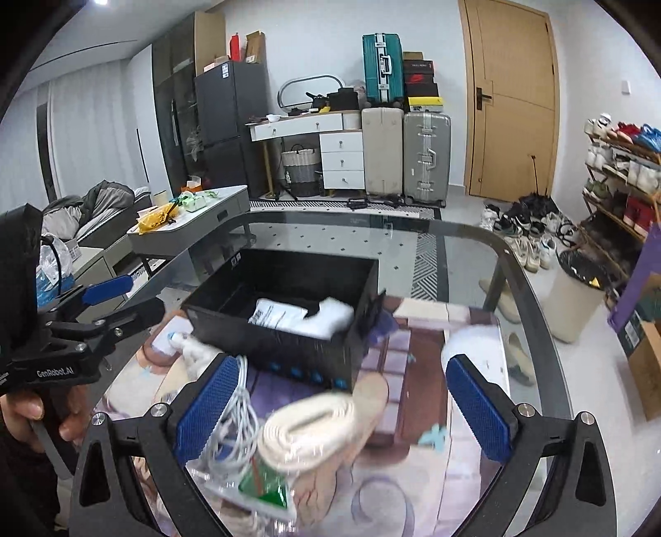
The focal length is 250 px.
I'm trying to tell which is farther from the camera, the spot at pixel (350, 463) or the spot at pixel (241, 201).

spot at pixel (241, 201)

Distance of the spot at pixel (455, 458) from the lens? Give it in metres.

0.16

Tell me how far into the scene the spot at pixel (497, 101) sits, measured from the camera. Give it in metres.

1.45

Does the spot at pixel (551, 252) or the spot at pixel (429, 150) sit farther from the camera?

spot at pixel (429, 150)

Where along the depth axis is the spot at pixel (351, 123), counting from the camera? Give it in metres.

1.64

